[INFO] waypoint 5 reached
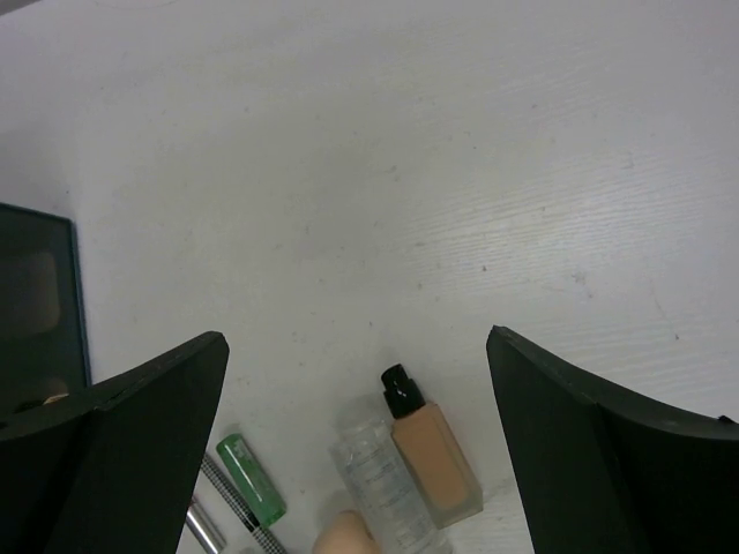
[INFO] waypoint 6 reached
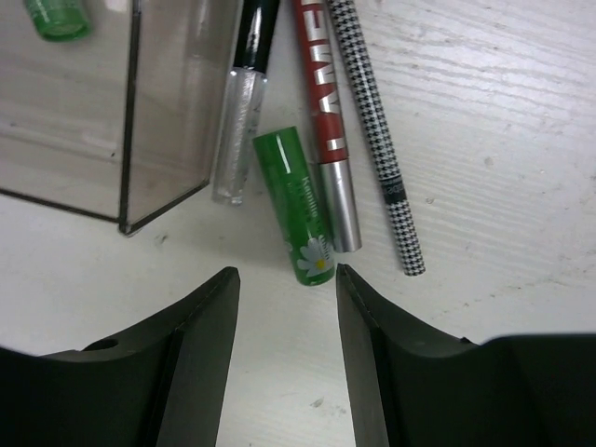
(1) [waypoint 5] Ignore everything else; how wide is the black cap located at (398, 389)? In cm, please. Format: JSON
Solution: {"answer_cm": 2.2}
